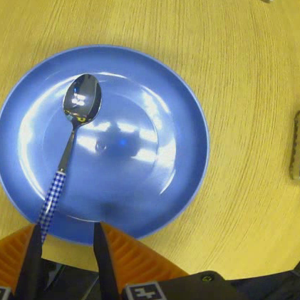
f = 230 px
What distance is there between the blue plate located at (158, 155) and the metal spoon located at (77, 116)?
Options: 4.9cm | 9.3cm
9.3cm
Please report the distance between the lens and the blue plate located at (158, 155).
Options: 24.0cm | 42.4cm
24.0cm
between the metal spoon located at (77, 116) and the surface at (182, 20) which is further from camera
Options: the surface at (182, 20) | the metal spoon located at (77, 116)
the surface at (182, 20)
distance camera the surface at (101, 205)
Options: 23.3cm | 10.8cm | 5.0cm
23.3cm
